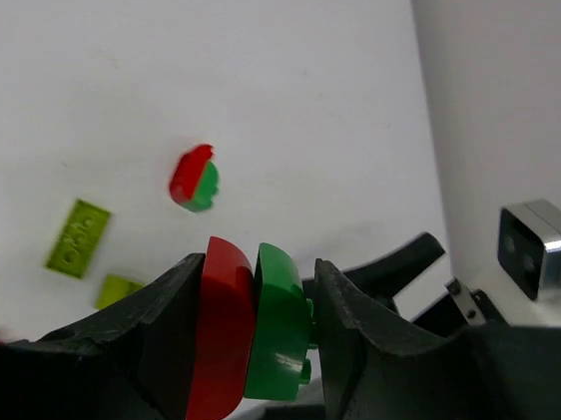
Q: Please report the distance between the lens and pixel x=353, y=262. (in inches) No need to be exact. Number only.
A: 22
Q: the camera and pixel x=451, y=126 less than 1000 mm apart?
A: yes
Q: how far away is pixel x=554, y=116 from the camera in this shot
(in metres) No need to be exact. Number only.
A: 0.61
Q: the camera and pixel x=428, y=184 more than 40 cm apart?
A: yes
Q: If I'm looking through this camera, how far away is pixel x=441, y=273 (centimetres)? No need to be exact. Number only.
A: 69
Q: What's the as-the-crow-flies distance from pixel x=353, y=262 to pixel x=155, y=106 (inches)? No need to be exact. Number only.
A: 13
